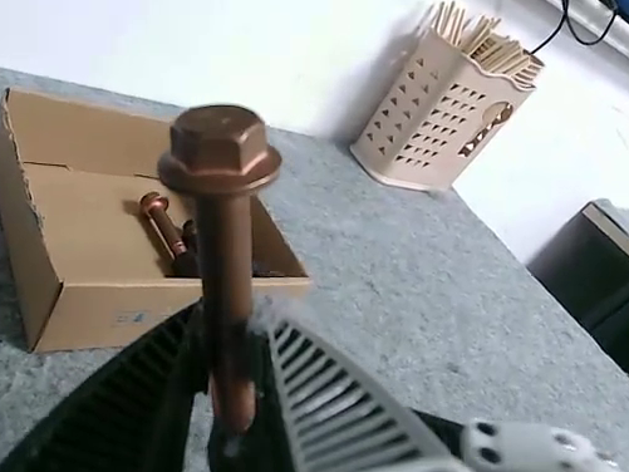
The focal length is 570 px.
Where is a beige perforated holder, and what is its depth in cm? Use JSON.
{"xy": [438, 112], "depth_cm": 60.0}
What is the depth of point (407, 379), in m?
0.406
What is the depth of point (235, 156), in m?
0.092
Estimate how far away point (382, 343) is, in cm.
42.3
